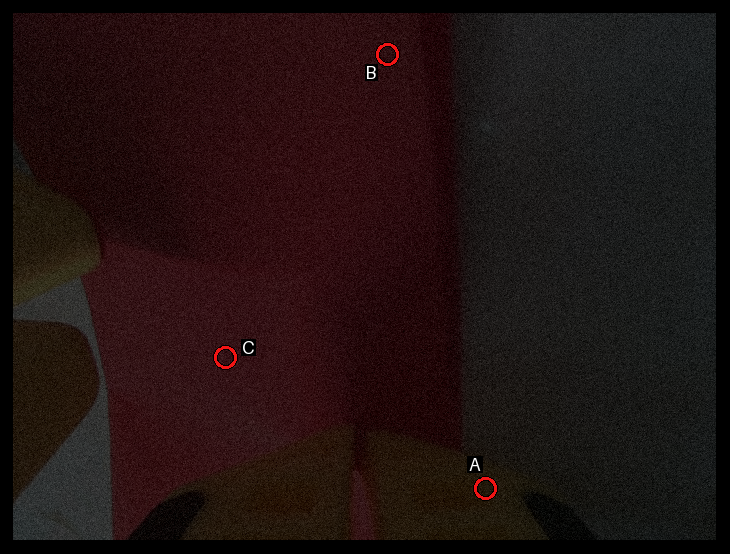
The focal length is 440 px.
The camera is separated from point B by 62 millimetres.
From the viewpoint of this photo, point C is 96 millimetres away.
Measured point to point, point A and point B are 65 millimetres apart.
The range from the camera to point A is 65 millimetres.
